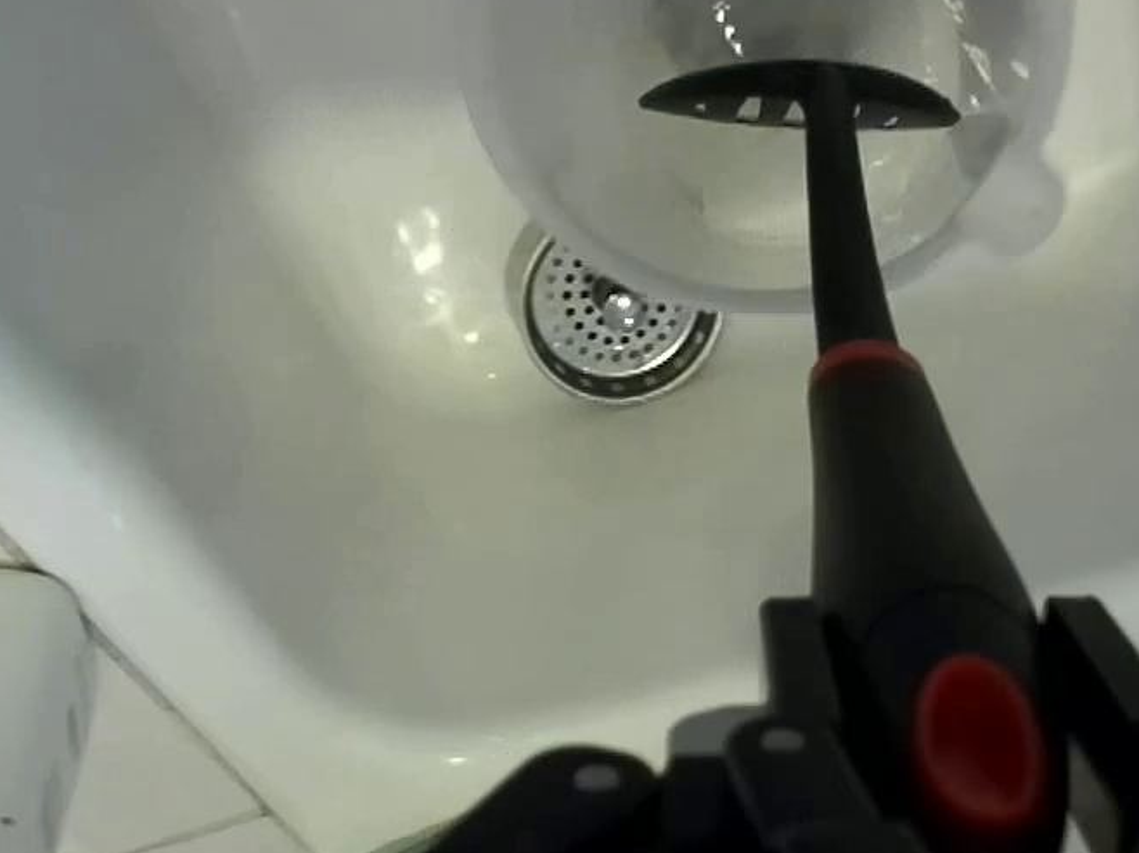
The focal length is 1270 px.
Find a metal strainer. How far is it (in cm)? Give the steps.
Position in the image: (617, 322)
Edge pixels: (514, 294), (694, 376)
Size in the image = √((694 - 514)² + (376 - 294)²) = 198 px
Actual size ≈ 7.9 cm
Distance from the camera = focal length · actual size / size in the image = 1270 · 7.9 / 198 = 50.7 cm
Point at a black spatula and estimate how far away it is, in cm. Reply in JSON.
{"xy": [909, 502], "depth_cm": 17.6}
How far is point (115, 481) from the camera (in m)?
0.33
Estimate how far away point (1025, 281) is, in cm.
50.5
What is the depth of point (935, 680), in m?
0.15
